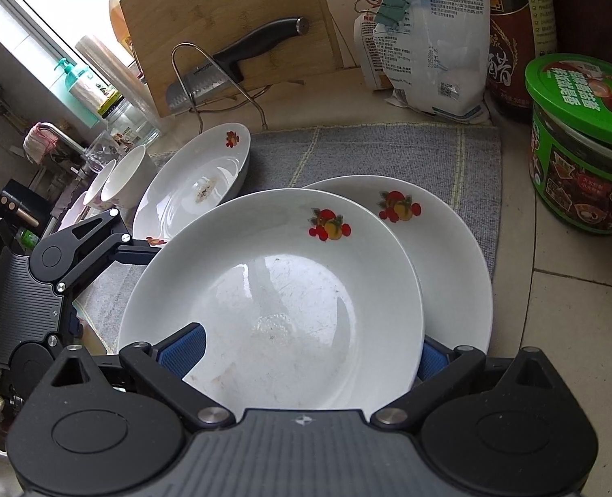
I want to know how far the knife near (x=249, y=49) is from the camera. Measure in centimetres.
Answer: 25.7 centimetres.
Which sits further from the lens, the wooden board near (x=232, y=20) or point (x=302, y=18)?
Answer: The wooden board near (x=232, y=20).
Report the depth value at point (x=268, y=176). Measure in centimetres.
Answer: 29.1 centimetres.
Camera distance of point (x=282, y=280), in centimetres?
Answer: 17.2 centimetres.
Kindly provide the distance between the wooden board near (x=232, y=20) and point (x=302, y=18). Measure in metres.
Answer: 0.104 metres.
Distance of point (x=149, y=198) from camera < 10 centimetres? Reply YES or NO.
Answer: NO.
